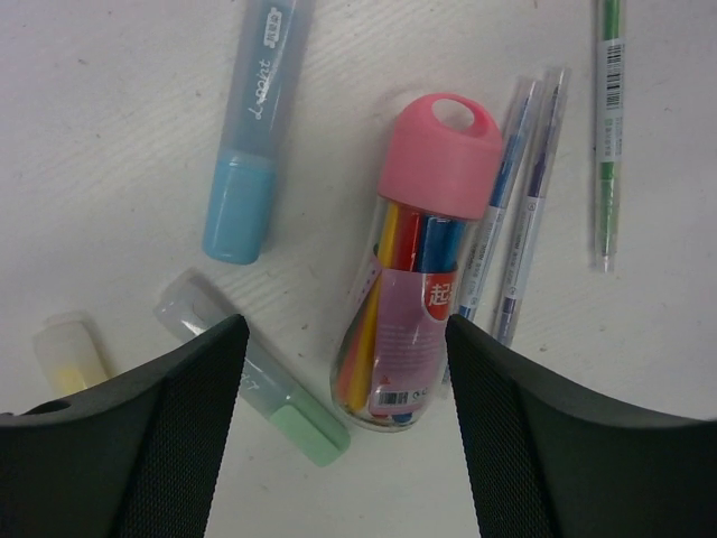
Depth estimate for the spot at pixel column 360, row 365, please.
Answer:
175 mm
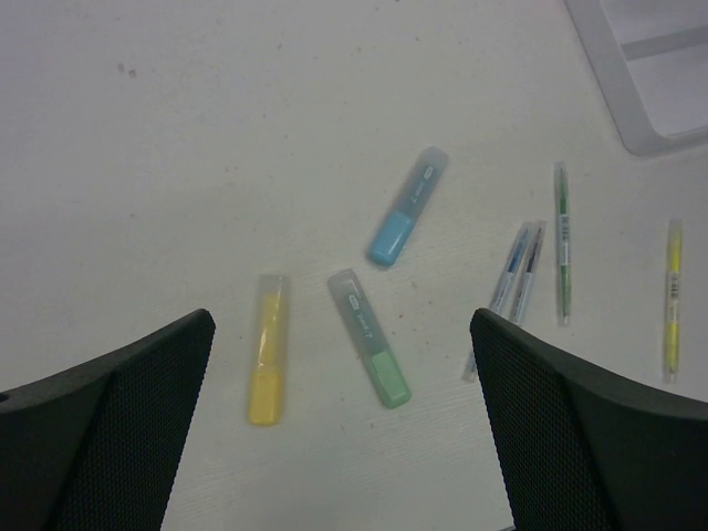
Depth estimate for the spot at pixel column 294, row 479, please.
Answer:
336 mm
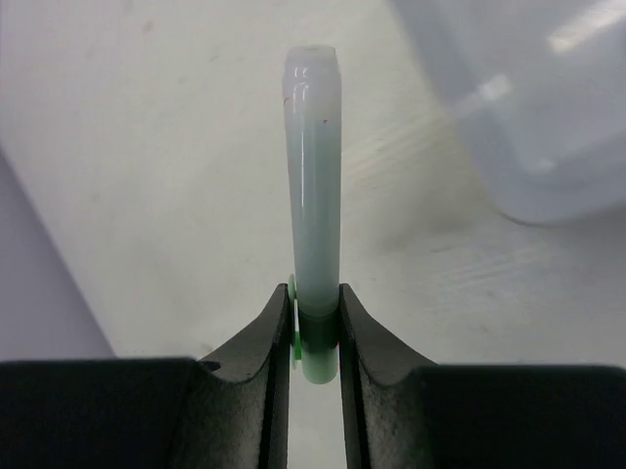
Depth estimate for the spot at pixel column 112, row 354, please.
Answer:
722 mm
